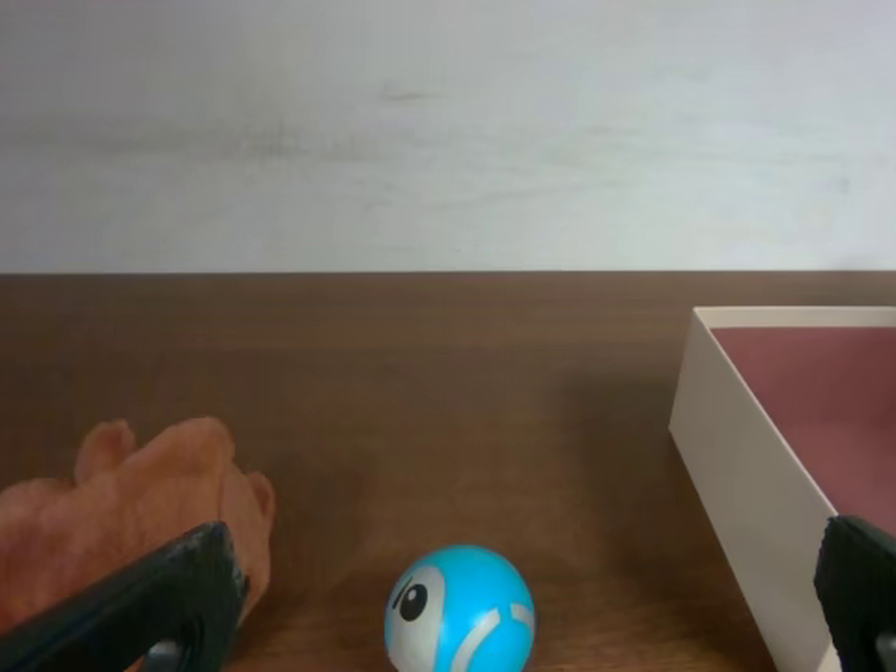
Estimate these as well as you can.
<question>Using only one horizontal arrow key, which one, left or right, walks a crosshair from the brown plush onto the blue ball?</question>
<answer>right</answer>
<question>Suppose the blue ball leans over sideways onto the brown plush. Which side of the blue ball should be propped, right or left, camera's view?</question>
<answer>left</answer>
